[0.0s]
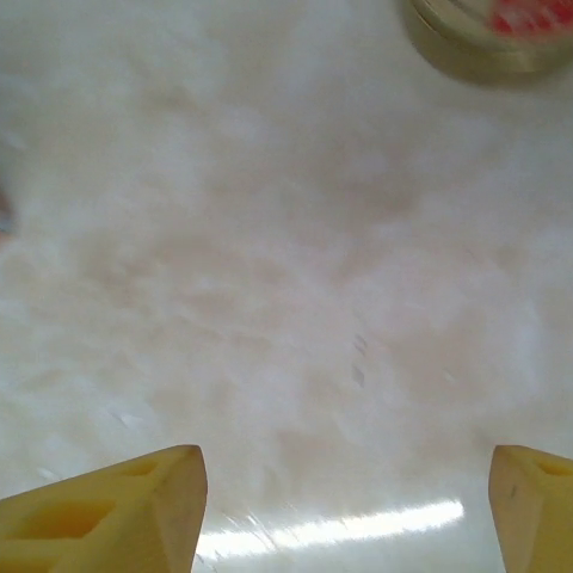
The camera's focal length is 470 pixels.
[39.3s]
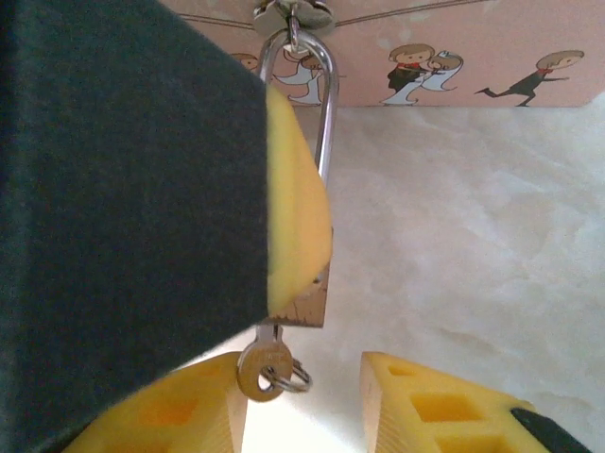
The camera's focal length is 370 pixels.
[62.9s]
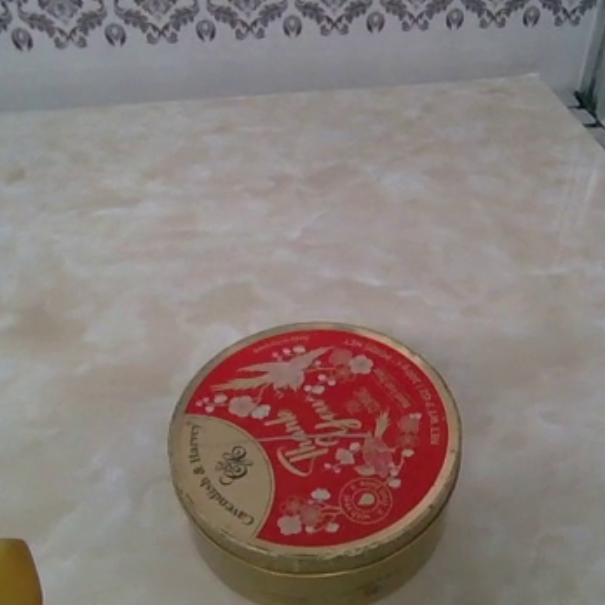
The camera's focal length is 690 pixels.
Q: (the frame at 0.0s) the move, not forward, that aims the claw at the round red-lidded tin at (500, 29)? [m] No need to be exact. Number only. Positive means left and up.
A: [-0.05, 0.08]
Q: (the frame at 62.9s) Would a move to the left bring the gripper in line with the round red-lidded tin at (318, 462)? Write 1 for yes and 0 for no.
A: 1
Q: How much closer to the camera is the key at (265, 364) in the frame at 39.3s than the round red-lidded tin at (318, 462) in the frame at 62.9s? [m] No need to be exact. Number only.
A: 0.14
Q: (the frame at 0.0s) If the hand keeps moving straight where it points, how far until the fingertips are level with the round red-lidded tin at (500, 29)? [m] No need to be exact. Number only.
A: 0.12
